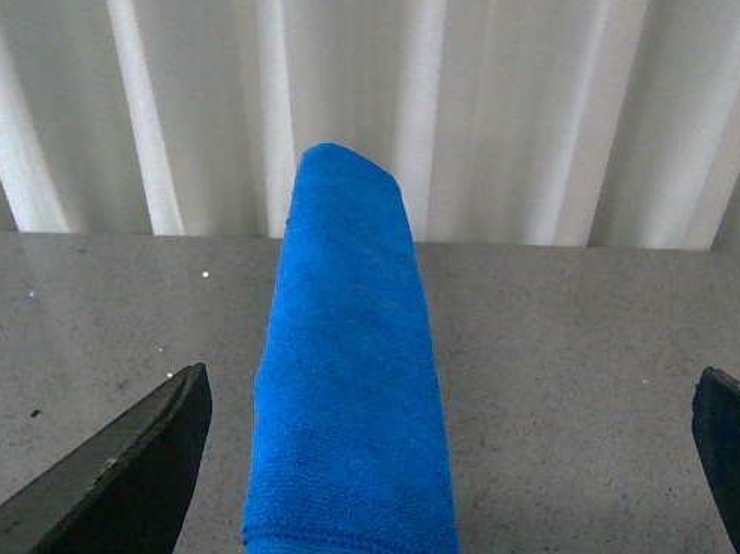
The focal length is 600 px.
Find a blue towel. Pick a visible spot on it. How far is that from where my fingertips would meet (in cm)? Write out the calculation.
Where the fingertips would meet: at (443, 391), depth ≈ 10.2 cm
Blue towel: at (350, 509), depth ≈ 24.8 cm
Ahead = object depth - fingertip depth = 24.8 - 10.2 = 14.6 cm
Right of the fingertips ≈ -2.6 cm
Down from the fingertips ≈ 8.0 cm
Straight-line distance = sqrt(ahead^2 + right^2 + down^2) = sqrt(14.6^2 + (-2.6)^2 + 8.0^2) = 16.8 cm
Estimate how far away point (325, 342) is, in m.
0.33
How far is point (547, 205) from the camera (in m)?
0.70
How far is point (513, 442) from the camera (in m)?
0.46
